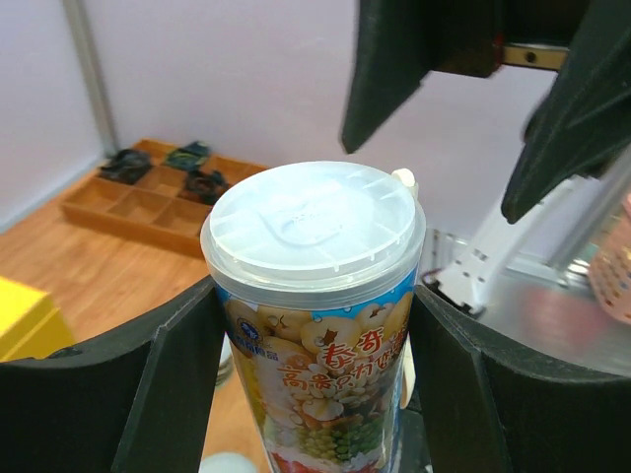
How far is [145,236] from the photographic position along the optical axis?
2.233 ft

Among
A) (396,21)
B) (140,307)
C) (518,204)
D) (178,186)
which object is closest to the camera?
(518,204)

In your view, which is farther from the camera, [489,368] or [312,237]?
[312,237]

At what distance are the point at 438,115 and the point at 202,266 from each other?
1.618ft

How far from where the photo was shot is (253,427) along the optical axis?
486 mm

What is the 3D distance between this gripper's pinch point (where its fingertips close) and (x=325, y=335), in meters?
0.050

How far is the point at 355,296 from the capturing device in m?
0.095

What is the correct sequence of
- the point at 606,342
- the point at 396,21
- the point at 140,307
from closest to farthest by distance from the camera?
the point at 396,21
the point at 140,307
the point at 606,342

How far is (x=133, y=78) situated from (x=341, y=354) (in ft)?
2.848

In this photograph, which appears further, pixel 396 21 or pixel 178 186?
pixel 178 186

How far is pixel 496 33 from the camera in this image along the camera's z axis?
186 mm

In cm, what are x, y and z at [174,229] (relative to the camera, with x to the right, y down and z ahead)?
(-27.6, -2.0, 71.8)

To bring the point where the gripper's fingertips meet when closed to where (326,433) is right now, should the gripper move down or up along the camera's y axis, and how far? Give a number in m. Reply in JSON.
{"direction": "down", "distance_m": 0.045}

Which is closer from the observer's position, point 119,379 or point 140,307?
point 119,379

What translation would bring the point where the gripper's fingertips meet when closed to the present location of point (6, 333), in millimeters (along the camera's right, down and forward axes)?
(-142, 24, 23)

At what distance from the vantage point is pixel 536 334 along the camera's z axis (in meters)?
0.652

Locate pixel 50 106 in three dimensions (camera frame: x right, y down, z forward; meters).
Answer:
(-0.520, -0.256, 0.731)

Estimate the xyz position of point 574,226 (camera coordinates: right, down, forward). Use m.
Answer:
(0.474, -0.026, 0.715)

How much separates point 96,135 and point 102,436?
3.170ft

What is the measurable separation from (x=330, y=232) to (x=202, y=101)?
0.777 meters

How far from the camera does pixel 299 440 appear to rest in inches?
5.11

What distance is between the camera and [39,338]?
19.0 cm

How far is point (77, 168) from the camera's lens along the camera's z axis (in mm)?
839

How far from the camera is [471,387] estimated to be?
0.085 meters

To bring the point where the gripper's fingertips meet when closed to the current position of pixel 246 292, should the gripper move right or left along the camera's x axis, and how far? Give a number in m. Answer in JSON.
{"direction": "left", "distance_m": 0.018}

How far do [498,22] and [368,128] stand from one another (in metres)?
0.079

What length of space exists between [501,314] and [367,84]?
60.4 cm
